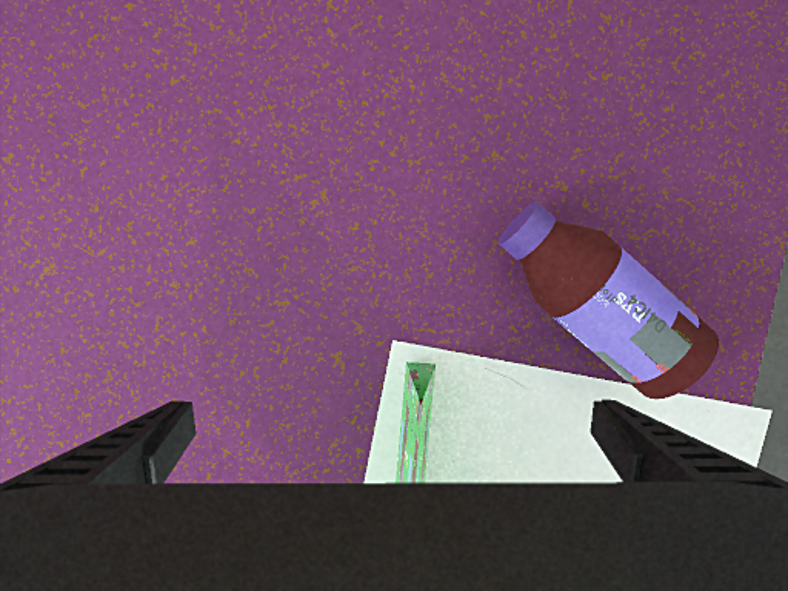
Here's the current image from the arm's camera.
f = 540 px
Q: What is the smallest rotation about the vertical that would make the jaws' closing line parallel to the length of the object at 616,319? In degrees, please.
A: 40°
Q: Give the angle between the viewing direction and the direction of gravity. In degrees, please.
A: 7°
